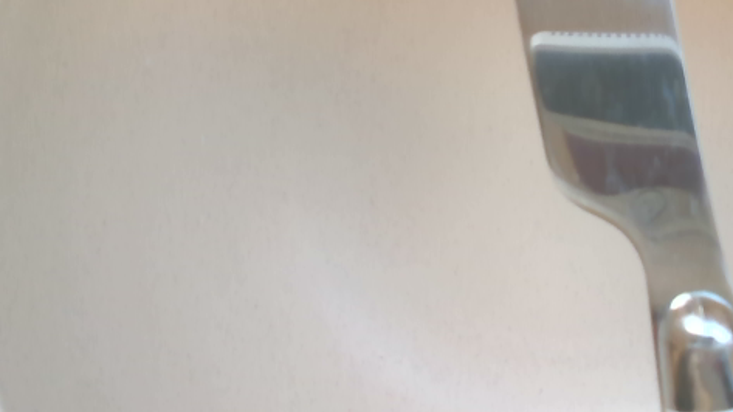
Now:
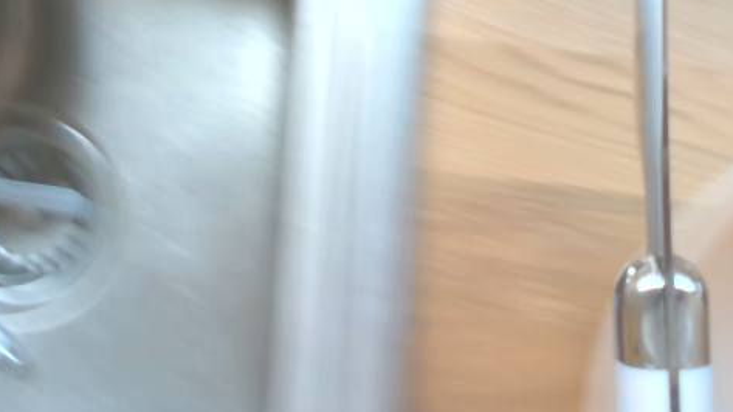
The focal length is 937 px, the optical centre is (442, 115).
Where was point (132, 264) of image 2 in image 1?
out of view
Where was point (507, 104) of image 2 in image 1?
out of view
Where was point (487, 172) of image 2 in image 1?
out of view
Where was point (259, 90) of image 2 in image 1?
out of view
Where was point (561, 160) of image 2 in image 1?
out of view
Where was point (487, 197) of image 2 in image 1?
out of view
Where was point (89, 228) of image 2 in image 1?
out of view
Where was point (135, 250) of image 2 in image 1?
out of view
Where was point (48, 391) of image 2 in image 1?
out of view
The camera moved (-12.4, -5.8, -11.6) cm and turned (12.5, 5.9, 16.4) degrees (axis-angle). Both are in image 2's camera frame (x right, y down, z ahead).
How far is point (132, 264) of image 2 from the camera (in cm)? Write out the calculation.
In image 1: out of view, so can't triangulate
Estimated depth ≈ 52.3 cm
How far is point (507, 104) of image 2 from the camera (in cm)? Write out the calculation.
In image 1: out of view, so can't triangulate
Estimated depth ≈ 37.8 cm
